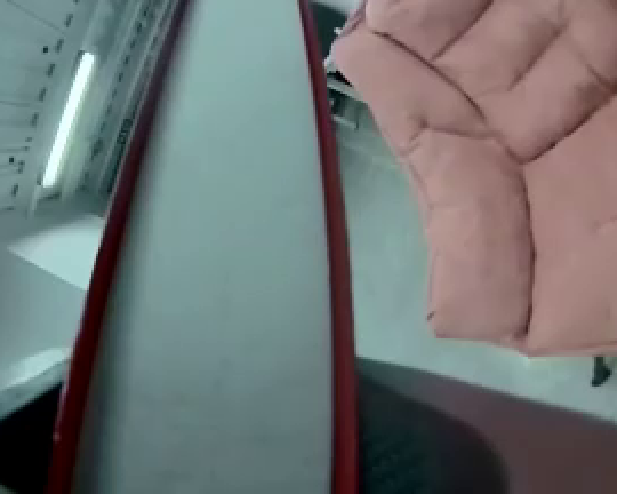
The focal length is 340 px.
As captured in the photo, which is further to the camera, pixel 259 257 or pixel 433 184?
pixel 433 184

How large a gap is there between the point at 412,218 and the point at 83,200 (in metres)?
3.60

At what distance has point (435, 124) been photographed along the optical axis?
0.72 m

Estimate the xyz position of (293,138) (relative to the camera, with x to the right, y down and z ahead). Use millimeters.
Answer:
(-3, -30, 94)

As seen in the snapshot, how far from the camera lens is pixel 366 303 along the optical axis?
2.17m

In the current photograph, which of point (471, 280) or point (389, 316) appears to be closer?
point (471, 280)

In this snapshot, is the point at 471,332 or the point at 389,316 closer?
the point at 471,332

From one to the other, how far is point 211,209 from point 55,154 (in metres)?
2.96

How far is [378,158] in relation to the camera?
8.849ft

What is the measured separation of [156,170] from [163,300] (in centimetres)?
3.3

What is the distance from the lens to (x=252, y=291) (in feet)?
0.26

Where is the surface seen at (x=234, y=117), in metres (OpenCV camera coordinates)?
(-0.019, -0.036, 0.089)

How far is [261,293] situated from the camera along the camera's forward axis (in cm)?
7.9

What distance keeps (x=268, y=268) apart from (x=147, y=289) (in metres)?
0.03

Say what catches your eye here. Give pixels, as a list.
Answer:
- armchair (586, 138)

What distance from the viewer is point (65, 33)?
2107mm

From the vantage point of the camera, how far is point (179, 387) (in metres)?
0.07

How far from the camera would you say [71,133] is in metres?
2.87
